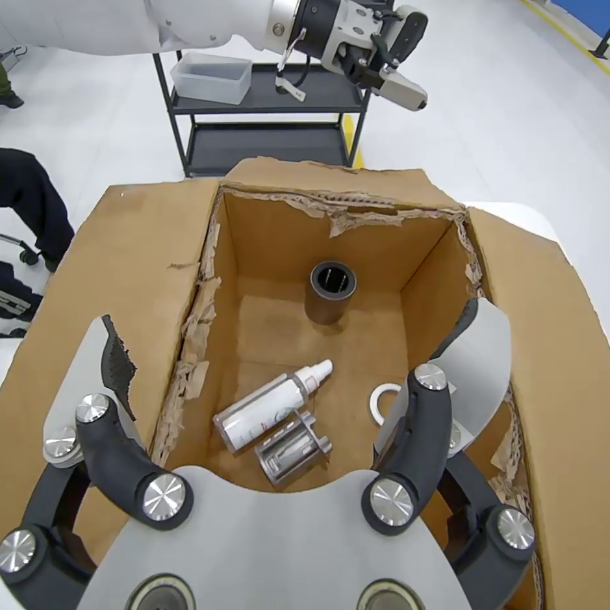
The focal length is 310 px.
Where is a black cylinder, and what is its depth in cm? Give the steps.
Position in the image: (331, 286)
Edge pixels: (307, 285), (350, 300)
Size in the image = √((350 - 307)² + (300 - 285)²) = 46 px
Actual size ≈ 4.9 cm
Distance from the camera = focal length · actual size / size in the image = 310 · 4.9 / 46 = 33.0 cm
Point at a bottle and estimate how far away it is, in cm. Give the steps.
Position in the image: (265, 407)
Edge pixels: (222, 436), (332, 368)
Size in the image = √((332 - 222)² + (436 - 368)²) = 129 px
Actual size ≈ 13.1 cm
Distance from the camera = focal length · actual size / size in the image = 310 · 13.1 / 129 = 31.5 cm
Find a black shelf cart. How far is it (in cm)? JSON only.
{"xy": [216, 145], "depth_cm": 152.9}
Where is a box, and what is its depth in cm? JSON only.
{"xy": [199, 271], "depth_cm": 25.4}
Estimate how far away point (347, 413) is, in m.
0.336
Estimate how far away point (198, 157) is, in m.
1.487
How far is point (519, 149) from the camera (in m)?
1.619
